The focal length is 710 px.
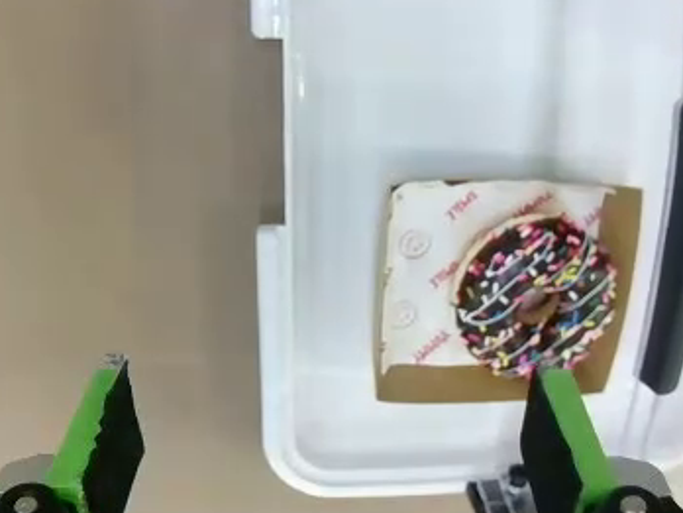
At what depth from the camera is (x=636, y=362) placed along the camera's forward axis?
1.397 ft

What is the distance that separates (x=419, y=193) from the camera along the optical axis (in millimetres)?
370

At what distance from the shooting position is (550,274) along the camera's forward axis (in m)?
0.371

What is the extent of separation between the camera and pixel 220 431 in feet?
1.463

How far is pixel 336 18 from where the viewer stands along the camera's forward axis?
0.351 m

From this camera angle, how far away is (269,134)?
0.378 m

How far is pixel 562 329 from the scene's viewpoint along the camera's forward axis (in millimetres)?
383

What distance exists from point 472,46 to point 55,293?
280mm

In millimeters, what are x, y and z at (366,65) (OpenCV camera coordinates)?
(13, -99, 361)

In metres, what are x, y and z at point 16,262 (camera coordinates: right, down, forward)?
(-0.194, 0.005, 0.396)

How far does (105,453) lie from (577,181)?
33.3 centimetres

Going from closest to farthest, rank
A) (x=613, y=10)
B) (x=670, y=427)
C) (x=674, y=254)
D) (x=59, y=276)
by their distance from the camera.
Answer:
(x=674, y=254)
(x=613, y=10)
(x=59, y=276)
(x=670, y=427)

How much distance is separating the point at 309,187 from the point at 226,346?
0.113m

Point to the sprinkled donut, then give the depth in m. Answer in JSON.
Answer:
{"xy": [534, 295], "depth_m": 0.374}

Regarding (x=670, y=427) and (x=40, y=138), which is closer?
(x=40, y=138)

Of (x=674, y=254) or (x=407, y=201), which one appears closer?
(x=674, y=254)

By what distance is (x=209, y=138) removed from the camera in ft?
1.234

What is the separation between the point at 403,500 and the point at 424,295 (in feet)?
0.529
